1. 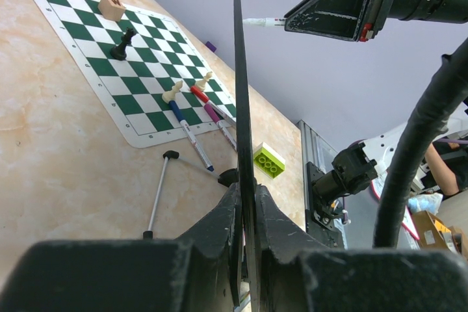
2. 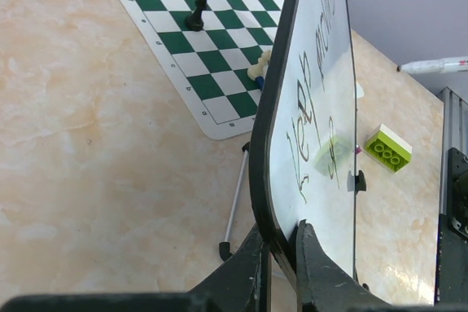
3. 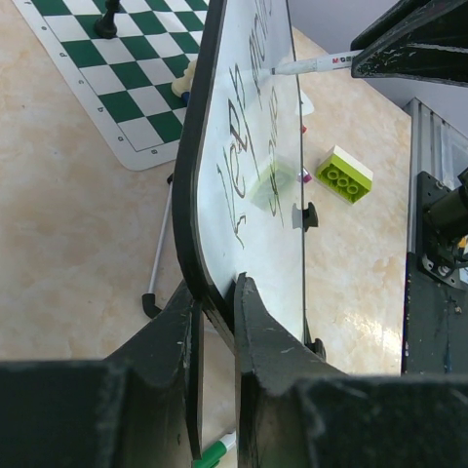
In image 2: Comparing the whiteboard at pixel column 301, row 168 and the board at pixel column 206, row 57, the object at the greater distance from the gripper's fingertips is the board.
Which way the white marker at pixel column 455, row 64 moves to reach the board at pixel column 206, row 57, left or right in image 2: left.
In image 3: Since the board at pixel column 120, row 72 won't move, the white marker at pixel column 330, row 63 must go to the left in the image to meet it.
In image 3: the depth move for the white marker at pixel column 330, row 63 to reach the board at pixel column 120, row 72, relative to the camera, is farther
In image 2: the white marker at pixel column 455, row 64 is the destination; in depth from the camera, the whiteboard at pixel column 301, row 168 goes farther
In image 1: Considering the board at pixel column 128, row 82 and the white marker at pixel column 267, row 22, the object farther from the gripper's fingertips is the board.
